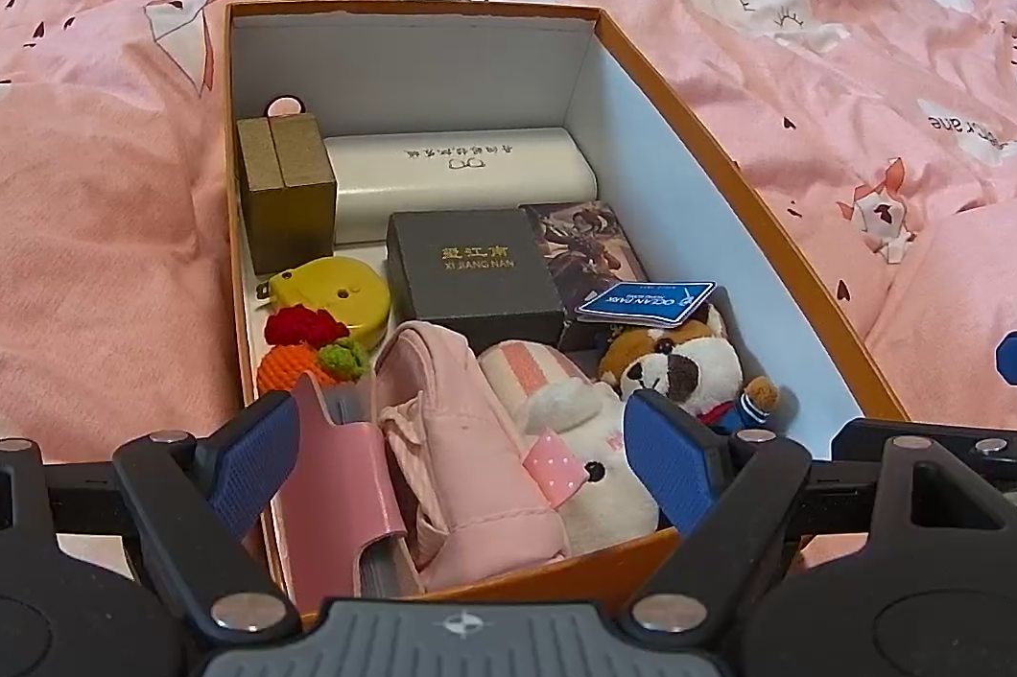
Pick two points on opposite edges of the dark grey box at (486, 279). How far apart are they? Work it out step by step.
Real size ~ 7.8 cm
Opposite edges: (389, 285), (551, 276)
Size in the image = sqrt((551 - 389)**2 + (285 - 276)**2) = 162 px
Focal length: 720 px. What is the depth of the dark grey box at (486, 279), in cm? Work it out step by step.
Depth = focal length * real size / size in the image = 720 * 7.8 / 162 = 34.7 cm
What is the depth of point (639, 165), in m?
0.371
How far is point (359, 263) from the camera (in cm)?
33.9
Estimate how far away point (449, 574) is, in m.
0.190
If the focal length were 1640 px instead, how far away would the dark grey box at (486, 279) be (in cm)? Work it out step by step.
Depth = focal length * real size / size in the image = 1640 * 7.8 / 162 = 79.0 cm
